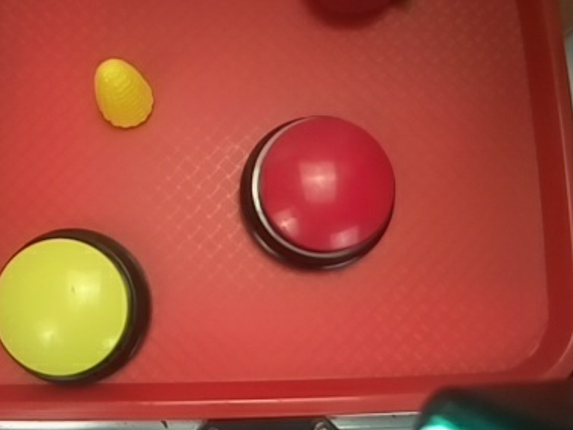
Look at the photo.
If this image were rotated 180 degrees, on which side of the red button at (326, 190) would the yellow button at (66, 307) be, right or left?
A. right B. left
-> A
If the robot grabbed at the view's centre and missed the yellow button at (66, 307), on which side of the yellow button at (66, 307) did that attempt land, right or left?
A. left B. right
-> B
